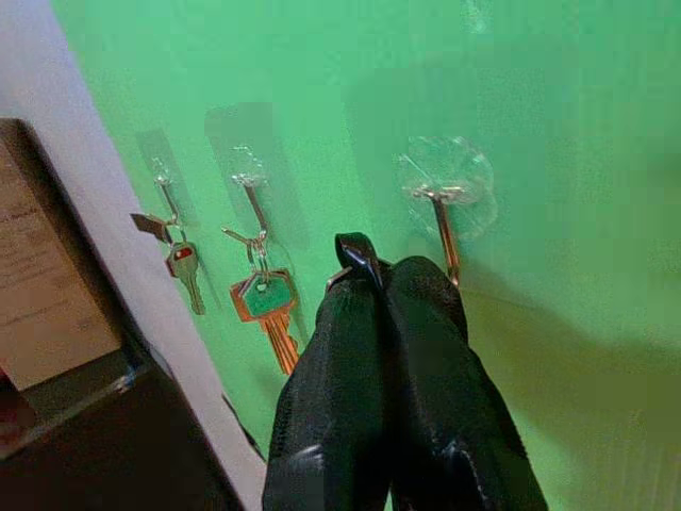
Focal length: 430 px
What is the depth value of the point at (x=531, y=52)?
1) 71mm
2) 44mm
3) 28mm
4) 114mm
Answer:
1
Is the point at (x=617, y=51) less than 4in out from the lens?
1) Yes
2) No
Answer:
1
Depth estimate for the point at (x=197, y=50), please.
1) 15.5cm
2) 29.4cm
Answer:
1
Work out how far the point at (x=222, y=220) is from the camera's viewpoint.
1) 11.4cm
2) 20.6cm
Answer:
2
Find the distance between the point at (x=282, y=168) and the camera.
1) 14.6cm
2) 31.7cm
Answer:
1
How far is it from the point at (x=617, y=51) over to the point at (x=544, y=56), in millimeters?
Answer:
11mm
